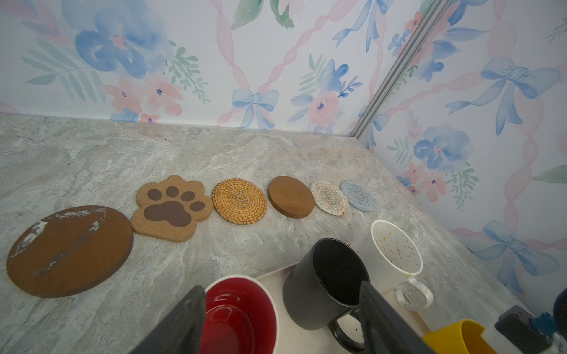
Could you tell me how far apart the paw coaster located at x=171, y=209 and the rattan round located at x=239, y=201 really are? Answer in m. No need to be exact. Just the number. 0.12
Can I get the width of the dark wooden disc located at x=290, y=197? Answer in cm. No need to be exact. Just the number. 11
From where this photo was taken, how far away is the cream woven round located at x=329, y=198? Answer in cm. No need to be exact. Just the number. 49
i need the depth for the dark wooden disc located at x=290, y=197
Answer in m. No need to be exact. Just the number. 0.43
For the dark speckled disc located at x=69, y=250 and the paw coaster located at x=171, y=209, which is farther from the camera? paw coaster
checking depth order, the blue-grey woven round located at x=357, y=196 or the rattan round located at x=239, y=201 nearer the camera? rattan round
